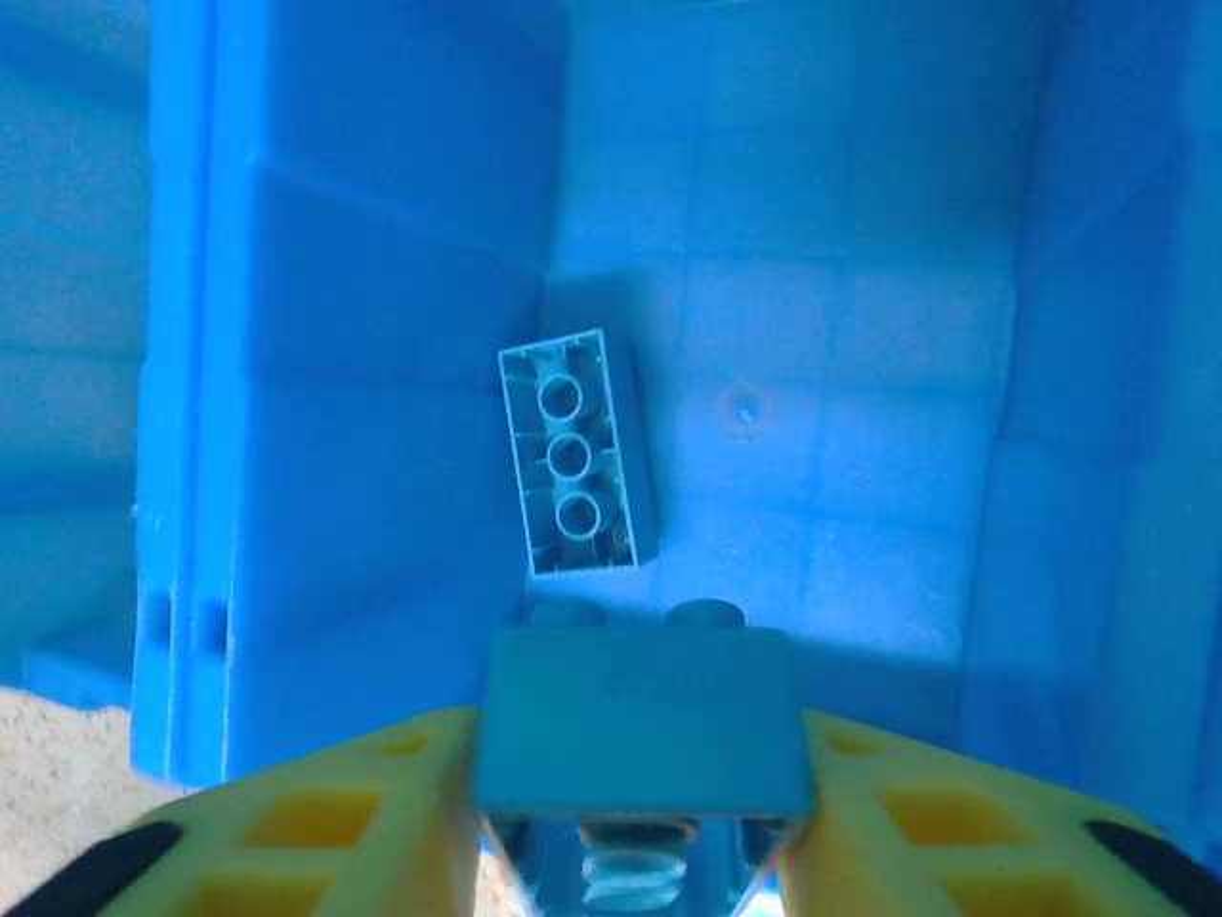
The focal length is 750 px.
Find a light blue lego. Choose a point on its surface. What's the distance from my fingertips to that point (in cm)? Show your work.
Where the fingertips would meet: pixel (624, 744), depth ≈ 9.3 cm
Light blue lego: pixel (569, 392), depth ≈ 20.7 cm
Forward = object depth − fingertip depth = 20.7 − 9.3 = 11.4 cm
Right of the fingertips ≈ -1.3 cm
Down from the fingertips ≈ -5.5 cm
Straight-line distance = √(forward² + right² + down²) = √(11.4² + (-1.3)² + (-5.5)²) = 12.7 cm
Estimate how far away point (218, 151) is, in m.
0.126
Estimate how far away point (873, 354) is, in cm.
19.4
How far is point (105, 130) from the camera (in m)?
0.247
